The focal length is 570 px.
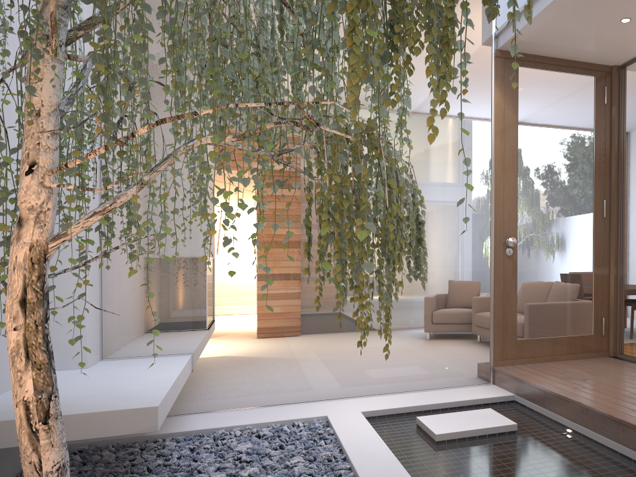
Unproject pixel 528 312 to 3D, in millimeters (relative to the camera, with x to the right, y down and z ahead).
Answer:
(1631, 576, 4226)

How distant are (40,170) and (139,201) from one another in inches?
92.6

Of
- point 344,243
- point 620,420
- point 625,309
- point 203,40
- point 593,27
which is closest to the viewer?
point 203,40

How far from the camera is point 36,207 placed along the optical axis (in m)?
1.65

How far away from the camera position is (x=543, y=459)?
8.47 feet

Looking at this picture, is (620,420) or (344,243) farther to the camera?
(620,420)

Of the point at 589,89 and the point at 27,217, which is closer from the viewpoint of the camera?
the point at 27,217

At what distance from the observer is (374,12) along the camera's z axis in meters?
1.29

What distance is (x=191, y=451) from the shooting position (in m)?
3.25

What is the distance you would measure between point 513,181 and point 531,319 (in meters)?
1.11

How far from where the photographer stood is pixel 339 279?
158cm

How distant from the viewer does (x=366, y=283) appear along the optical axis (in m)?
1.98

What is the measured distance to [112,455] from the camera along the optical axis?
3257 millimetres

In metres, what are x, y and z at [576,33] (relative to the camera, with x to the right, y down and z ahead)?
(1.78, -1.49, 3.85)

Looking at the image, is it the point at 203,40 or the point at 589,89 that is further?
the point at 589,89

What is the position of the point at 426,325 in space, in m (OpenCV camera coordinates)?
(0.78, 0.64, 4.13)

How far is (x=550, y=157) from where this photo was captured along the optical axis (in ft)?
14.1

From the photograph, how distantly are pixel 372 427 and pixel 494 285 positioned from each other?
5.10ft

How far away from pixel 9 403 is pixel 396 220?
196 cm

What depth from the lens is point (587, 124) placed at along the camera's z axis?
436cm

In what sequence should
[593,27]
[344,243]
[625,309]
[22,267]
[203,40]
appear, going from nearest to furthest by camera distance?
1. [203,40]
2. [22,267]
3. [344,243]
4. [593,27]
5. [625,309]

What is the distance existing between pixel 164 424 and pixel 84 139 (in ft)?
6.10

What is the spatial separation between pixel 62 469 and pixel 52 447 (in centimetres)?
7
